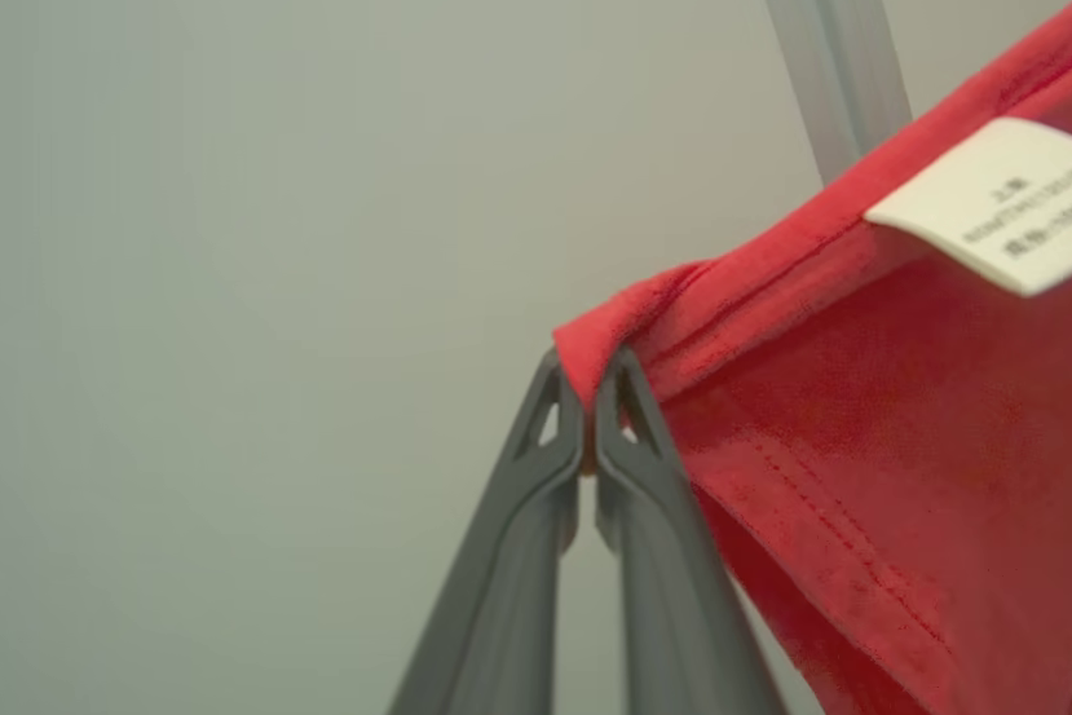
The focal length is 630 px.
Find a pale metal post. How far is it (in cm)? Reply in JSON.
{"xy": [819, 27], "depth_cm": 41.3}
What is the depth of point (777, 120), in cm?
42.0
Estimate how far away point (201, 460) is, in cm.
42.9
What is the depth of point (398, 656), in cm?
46.0
